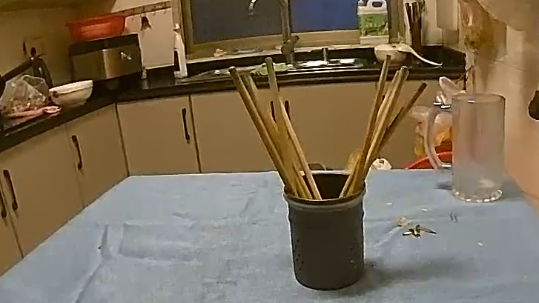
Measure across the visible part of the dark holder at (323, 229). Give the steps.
Physical size ≈ 12.6 cm
Opposite edges: (325, 171), (325, 290)
Size in the image = 290 − 171 = 119 px
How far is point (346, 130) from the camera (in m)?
1.718
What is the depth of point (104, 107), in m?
1.689
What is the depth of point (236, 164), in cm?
182.4
